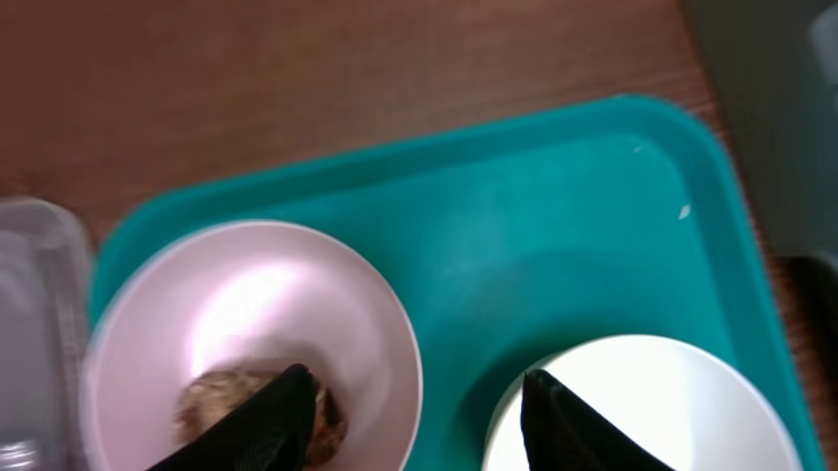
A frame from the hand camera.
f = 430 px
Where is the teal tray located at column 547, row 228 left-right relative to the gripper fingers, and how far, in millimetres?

I'd say 63 mm right.

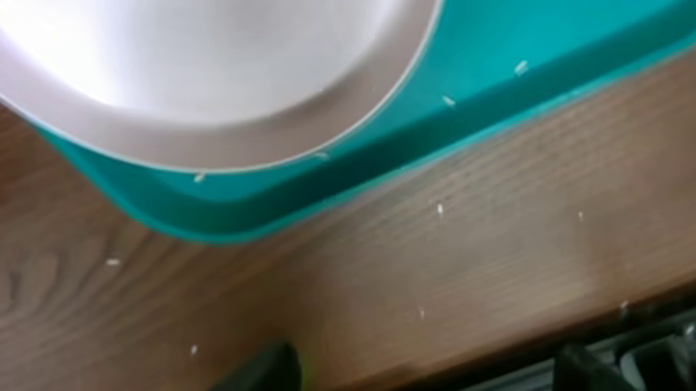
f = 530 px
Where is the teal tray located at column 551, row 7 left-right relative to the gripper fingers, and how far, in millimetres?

I'd say 53 mm right.

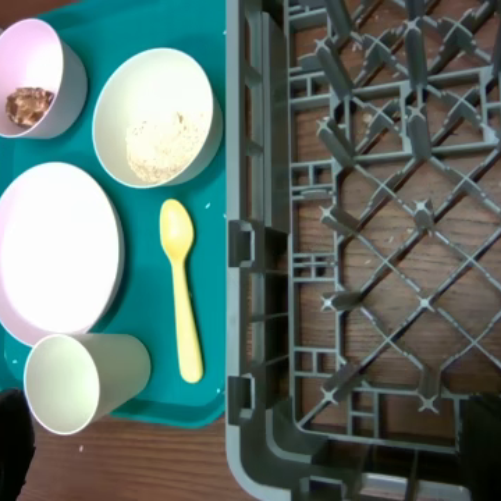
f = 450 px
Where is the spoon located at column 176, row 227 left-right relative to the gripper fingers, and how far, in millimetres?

I'd say 63 mm left.

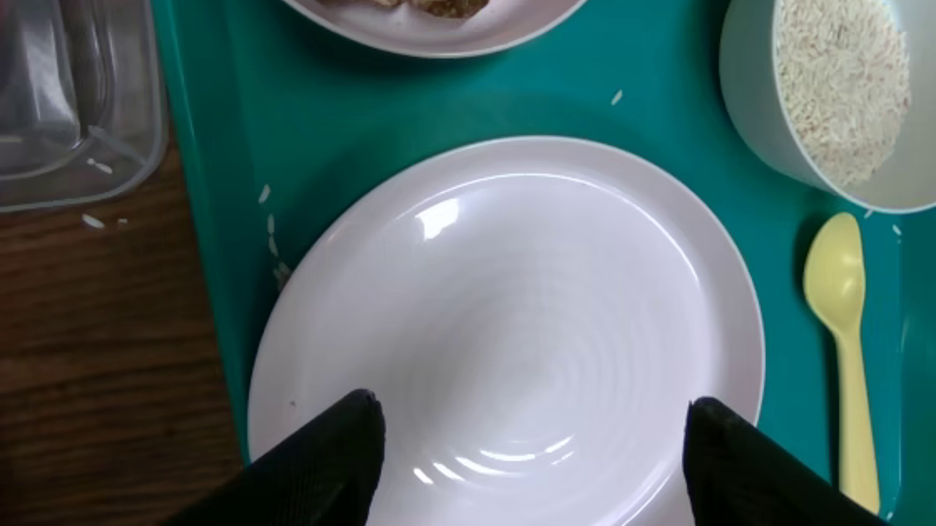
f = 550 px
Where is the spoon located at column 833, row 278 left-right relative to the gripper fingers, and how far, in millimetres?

I'd say 129 mm right.

